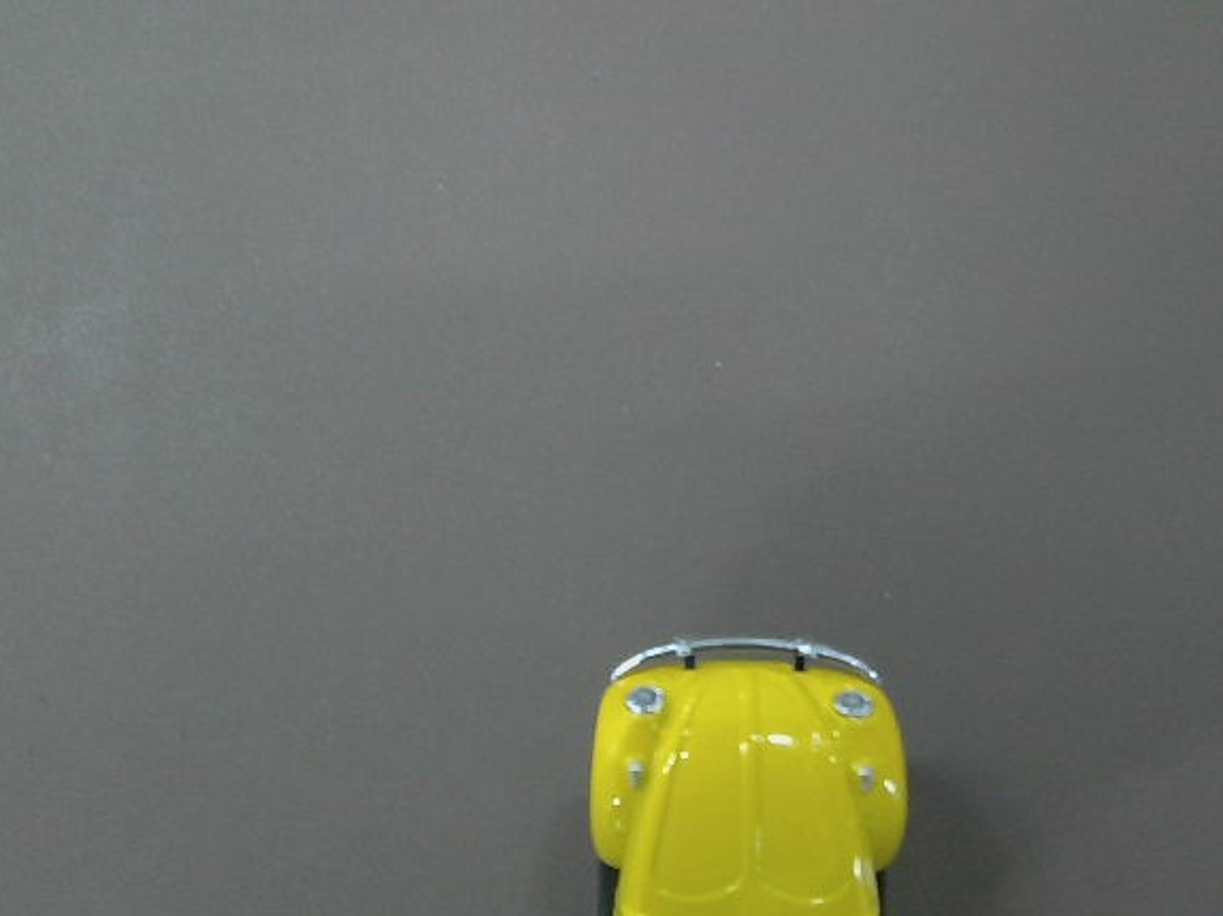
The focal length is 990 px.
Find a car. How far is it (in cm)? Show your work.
Pixel: (748, 772)
Edges: (591, 829), (904, 829)
Size in the image = 904 − 591 = 313 px
Physical size ≈ 4.7 cm
Distance from the camera = focal length × physical size / size in the image = 990 × 4.7 / 313 = 14.9 cm
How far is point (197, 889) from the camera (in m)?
0.187
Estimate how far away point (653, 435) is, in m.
0.210
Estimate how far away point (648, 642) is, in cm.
19.9
